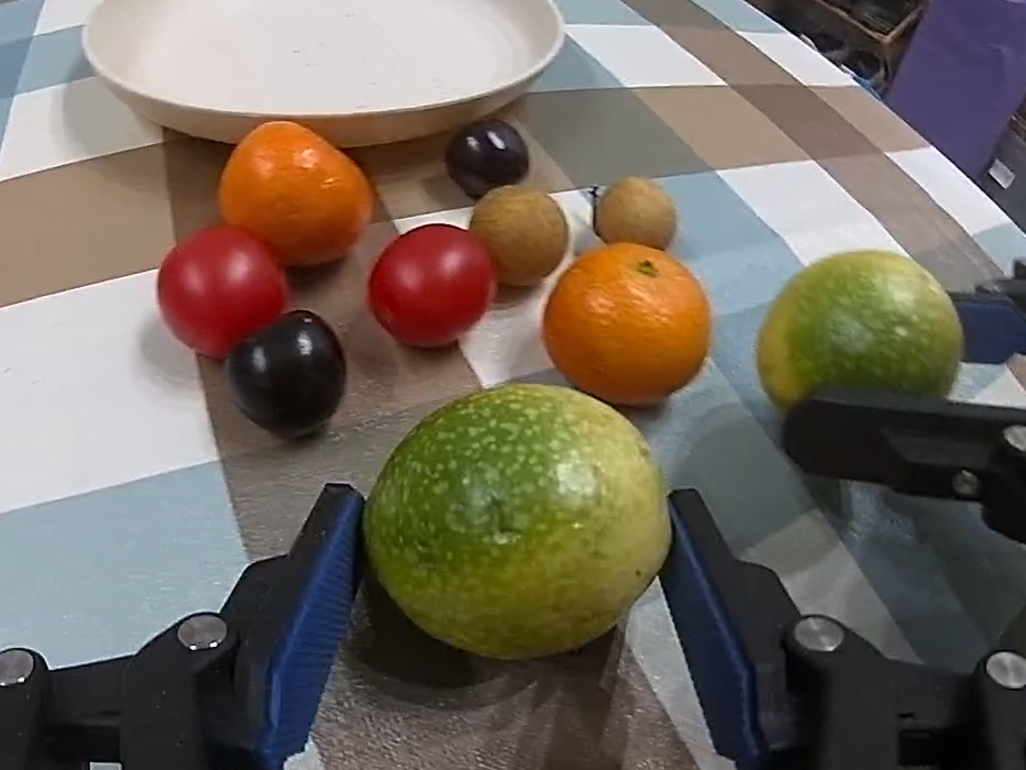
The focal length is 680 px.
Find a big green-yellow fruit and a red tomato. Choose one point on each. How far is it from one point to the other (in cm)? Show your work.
Big green-yellow fruit: at (519, 517), depth: about 9.9 cm
Red tomato: at (433, 278), depth: about 17.1 cm
Difference across the image: about 4.6 cm
Depth difference = 17.1 - 9.9 = 7.2 cm
Straight-line distance = sqrt(difference across the image^2 + depth difference^2) = sqrt(4.6^2 + 7.2^2) = 8.5 cm
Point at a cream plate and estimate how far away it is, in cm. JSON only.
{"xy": [366, 35], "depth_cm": 30.7}
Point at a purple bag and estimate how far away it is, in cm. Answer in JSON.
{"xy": [990, 25], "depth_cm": 111.2}
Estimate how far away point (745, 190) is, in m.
0.276
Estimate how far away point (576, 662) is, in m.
0.132
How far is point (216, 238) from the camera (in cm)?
16.2
